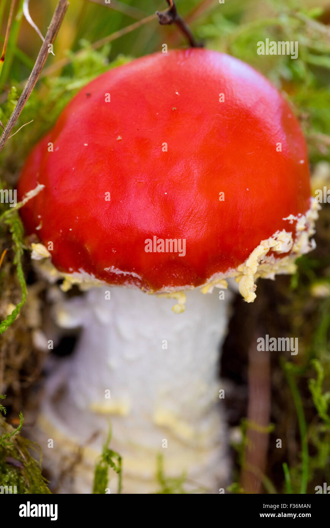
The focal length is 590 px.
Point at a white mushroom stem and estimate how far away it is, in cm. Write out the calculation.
Position in the image: (142, 387)
Edge pixels: (131, 289), (154, 490)
Size in the image = √((154 − 131)² + (490 − 289)²) = 202 px
True size ≈ 5.5 cm
Depth = focal length × true size ÷ size in the image = 590 × 5.5 ÷ 202 = 16.1 cm
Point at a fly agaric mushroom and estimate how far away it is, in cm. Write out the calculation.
Position in the image: (161, 235)
Edge pixels: (126, 489), (196, 48)
Size in the image = √((196 − 126)² + (489 − 48)²) = 447 px
True size ≈ 9.6 cm
Depth = focal length × true size ÷ size in the image = 590 × 9.6 ÷ 447 = 12.7 cm
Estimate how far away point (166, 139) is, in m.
0.121
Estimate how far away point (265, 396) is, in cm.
17.9
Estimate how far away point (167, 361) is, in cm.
15.5
